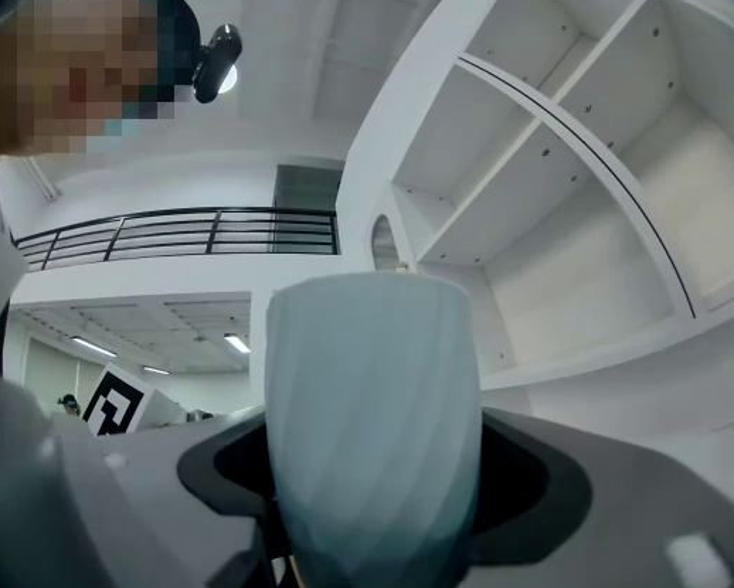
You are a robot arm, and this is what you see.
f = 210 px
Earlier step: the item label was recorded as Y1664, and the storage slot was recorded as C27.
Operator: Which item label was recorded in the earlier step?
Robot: Y1664
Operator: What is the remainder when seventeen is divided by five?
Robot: The remainder is two.
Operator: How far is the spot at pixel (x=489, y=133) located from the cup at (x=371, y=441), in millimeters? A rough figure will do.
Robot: 754 millimeters.
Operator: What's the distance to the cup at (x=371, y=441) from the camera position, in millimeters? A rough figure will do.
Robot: 57 millimeters.
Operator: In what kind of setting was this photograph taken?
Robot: It was taken indoors, in a white-walled space with an upper level bordered by a black railing.
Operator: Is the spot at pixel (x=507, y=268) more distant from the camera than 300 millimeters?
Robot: Yes.
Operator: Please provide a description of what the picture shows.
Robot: A pale, spirally ridged cup is held between the dark jaws of a gripper, with empty white shelving to the right, a railed balcony in the background, and a person with a pixelated face at the upper left.
